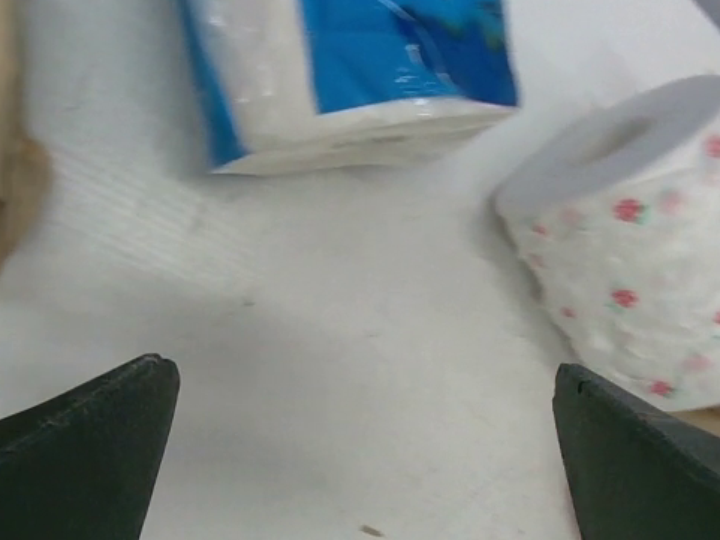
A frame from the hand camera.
Checking pixel x=205, y=507 against pixel x=301, y=133, the farther from the camera turns out to be pixel x=205, y=507.
For the white counter located at x=322, y=367 versus pixel x=541, y=56, the deeper object is pixel x=541, y=56.
The image puts pixel x=364, y=8 at a depth of 17.6 centimeters.
